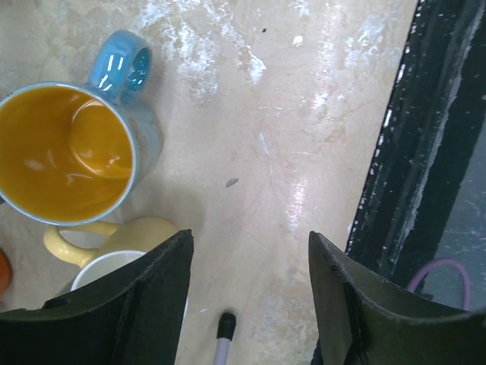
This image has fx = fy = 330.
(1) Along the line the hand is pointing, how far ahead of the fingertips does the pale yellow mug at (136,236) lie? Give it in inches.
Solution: 2 inches
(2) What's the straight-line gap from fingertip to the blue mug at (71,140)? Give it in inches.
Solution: 9 inches
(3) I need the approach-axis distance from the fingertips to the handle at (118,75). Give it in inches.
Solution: 4 inches
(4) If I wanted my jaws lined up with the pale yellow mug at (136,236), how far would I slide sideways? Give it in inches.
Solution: 4 inches to the left
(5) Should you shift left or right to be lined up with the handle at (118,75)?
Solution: Left
